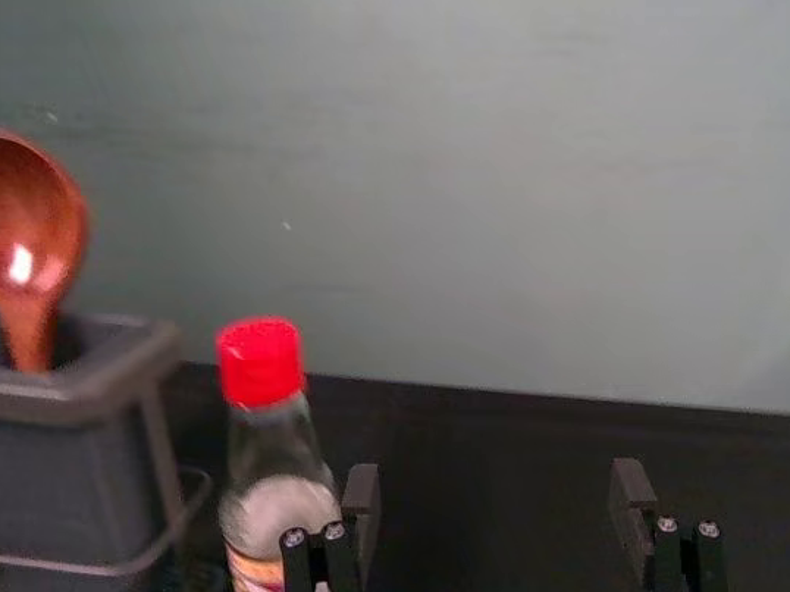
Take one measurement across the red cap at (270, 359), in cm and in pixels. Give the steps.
Physical size ~ 2.9 cm
Edge pixels: (220, 367), (300, 355)
Size in the image = sqrt((300 - 220)**2 + (367 - 355)**2) = 81 px
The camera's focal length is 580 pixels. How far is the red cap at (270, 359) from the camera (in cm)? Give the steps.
Depth = focal length * physical size / size in the image = 580 * 2.9 / 81 = 20.8 cm
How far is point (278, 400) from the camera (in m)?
0.222
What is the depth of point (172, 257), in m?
0.836
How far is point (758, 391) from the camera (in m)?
0.791
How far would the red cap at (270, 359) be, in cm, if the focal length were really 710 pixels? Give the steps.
Depth = focal length * physical size / size in the image = 710 * 2.9 / 81 = 25.4 cm
